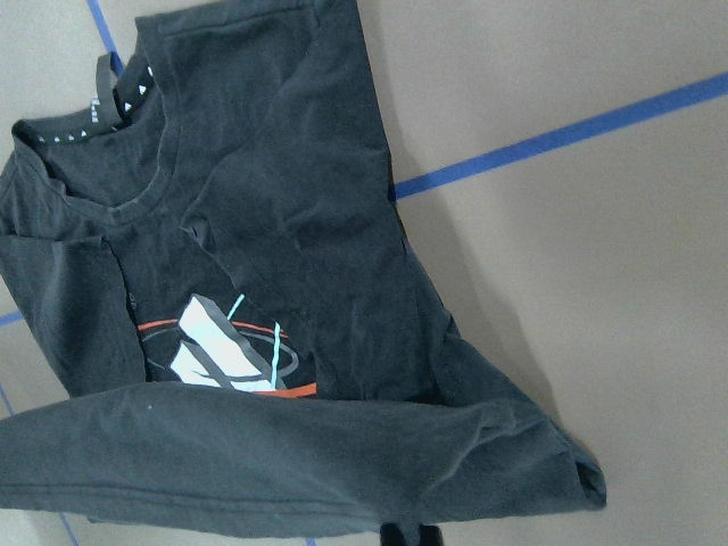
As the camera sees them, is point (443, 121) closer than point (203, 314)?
Yes

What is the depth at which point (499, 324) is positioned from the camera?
1.082 ft

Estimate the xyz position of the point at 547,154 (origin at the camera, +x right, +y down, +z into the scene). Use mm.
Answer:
(100, -64, 289)

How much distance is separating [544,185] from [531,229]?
0.026m

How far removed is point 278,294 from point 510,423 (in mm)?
207

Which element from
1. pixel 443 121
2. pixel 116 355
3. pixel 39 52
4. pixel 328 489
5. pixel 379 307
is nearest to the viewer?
pixel 328 489

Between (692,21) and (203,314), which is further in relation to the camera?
(203,314)

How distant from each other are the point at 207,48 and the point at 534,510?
0.369 metres

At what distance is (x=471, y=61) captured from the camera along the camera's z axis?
29.1 centimetres

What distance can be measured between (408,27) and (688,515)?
33.2 centimetres

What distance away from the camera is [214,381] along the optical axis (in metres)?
0.462

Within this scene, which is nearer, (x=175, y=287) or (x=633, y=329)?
(x=633, y=329)

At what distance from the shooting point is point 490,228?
314mm

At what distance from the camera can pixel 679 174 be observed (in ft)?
0.868

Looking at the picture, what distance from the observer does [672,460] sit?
30.8 cm

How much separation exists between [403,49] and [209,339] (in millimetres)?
281

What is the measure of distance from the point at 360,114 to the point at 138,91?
191mm

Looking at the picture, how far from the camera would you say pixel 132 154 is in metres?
0.424

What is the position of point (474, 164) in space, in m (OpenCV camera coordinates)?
(0.064, -0.063, 0.307)

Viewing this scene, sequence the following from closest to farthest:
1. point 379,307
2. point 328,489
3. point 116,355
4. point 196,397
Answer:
point 328,489 < point 196,397 < point 379,307 < point 116,355

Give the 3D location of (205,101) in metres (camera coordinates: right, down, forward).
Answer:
(-0.113, -0.120, 0.373)

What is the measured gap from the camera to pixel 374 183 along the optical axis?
32.8 cm

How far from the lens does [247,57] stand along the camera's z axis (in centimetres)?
34.5
